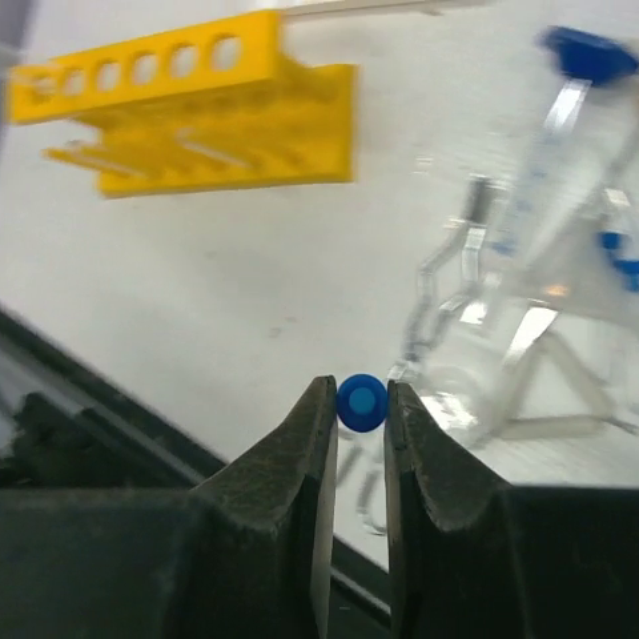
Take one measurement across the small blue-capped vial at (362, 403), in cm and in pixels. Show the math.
Real size ~ 1.4 cm
Edge pixels: (362, 374), (362, 433)
Apparent size = 433 - 374 = 59 px
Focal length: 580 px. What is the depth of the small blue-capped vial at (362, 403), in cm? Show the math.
Distance from the camera = focal length * real size / apparent size = 580 * 1.4 / 59 = 13.8 cm
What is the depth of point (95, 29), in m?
0.498
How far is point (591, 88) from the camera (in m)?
0.325
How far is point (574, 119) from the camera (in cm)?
33.0
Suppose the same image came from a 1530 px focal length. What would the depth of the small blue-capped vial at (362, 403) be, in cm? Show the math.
Distance from the camera = focal length * real size / apparent size = 1530 * 1.4 / 59 = 36.3 cm
